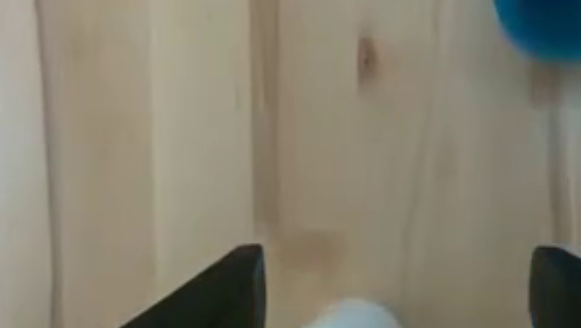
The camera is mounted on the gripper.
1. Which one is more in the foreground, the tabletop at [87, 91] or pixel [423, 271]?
Pixel [423, 271].
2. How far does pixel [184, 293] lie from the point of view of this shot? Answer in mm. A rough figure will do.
~87 mm.
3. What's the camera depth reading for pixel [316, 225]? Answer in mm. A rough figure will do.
~301 mm.
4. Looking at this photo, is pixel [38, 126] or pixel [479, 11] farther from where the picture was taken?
Pixel [38, 126].
